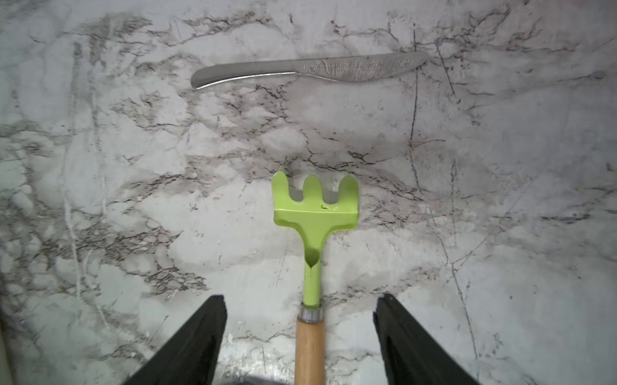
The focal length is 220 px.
> Please estimate how far the point at [144, 106] lies from the point at [344, 374]. In cm, please.
Approximately 30.9 centimeters
> Which is the far one, the point at [264, 47] or the point at [344, 374]?
The point at [264, 47]
> What's the distance to the point at [268, 302] from the camera position? In cm, please.
Approximately 19.2 centimeters
> What is the distance between the camera and the point at [133, 363]? In cm, please.
Approximately 20.8 centimeters
